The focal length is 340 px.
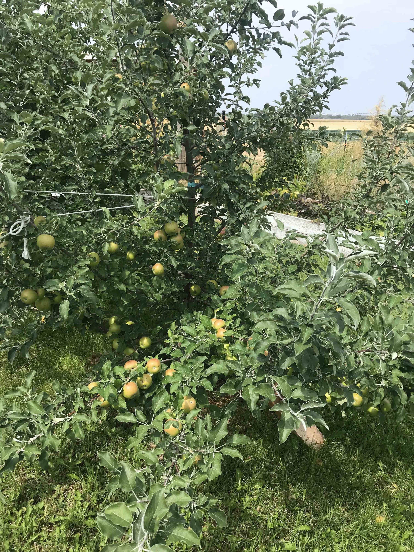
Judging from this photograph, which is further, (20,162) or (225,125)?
(225,125)

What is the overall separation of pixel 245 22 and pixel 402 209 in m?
1.45

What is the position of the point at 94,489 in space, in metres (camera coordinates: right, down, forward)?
(-0.68, 1.28, 2.03)

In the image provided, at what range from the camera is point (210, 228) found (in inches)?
88.4

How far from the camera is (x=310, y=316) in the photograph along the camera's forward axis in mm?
1154

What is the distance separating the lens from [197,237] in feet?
7.11

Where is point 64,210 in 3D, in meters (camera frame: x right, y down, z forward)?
(-0.86, -0.39, 2.04)

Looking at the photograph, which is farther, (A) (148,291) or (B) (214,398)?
(B) (214,398)

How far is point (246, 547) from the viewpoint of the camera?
1778 millimetres

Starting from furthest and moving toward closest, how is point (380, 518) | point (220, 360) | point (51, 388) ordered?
1. point (51, 388)
2. point (380, 518)
3. point (220, 360)

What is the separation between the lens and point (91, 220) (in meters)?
1.94

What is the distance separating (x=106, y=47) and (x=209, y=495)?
2412mm

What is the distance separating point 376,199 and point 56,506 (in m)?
2.72

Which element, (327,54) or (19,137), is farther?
(327,54)

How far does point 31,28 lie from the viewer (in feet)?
5.47

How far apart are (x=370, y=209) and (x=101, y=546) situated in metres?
2.94

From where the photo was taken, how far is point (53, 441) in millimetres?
1520

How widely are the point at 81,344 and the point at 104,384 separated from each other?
163 centimetres

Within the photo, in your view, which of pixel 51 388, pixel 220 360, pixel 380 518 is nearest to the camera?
pixel 220 360

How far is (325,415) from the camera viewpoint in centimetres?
262

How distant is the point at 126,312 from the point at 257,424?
130 centimetres

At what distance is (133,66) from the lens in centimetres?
162

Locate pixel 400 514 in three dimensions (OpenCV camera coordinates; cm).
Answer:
(112, 138, 197)
